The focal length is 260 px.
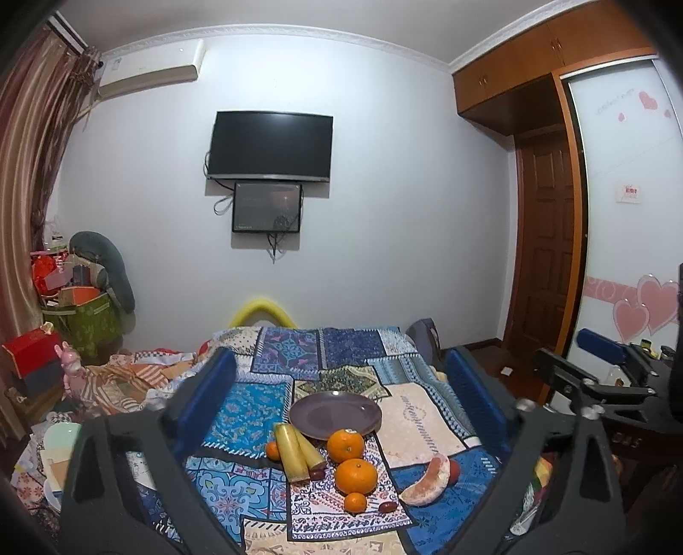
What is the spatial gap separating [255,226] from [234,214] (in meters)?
0.138

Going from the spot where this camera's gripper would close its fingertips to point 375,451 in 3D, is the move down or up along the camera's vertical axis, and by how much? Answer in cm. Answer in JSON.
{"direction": "down", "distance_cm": 28.6}

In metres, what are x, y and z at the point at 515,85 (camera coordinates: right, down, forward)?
(1.119, -1.228, 1.079)

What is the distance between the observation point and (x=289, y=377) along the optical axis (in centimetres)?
65.6

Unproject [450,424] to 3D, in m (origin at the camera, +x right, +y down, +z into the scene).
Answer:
(0.236, 0.326, 0.473)

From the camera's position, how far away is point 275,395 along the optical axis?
55.7 cm

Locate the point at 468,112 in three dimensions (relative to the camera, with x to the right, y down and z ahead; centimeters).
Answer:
(101.2, -130.4, 163.2)

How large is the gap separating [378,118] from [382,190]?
0.519 meters

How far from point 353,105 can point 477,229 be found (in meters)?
1.332

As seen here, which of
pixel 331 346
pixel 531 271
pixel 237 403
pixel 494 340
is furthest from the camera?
pixel 494 340

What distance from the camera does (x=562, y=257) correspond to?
1483mm

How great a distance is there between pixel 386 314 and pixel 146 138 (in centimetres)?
203.8

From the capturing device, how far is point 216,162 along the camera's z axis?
127.2 centimetres

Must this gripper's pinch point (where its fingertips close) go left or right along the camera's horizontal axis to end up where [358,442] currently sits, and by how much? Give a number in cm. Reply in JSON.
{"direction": "right", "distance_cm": 2.7}

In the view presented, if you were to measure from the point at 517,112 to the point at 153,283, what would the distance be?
2.825 metres

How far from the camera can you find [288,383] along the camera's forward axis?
2.041 ft

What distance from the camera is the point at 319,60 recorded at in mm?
1373

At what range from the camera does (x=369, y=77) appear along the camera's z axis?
4.877ft

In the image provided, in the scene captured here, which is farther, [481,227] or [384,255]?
[481,227]

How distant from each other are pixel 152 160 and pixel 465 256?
2.338 m

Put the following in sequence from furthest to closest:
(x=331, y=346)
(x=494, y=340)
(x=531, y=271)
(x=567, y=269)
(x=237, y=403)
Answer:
(x=494, y=340)
(x=531, y=271)
(x=567, y=269)
(x=331, y=346)
(x=237, y=403)

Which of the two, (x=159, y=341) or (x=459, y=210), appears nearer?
(x=159, y=341)

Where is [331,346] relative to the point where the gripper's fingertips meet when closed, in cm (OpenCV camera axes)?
(-3.5, 20.0, 71.7)

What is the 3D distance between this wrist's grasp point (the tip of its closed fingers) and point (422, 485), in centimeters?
35.5

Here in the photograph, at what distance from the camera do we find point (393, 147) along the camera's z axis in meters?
1.616

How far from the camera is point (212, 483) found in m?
0.273

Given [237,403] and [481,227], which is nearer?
[237,403]
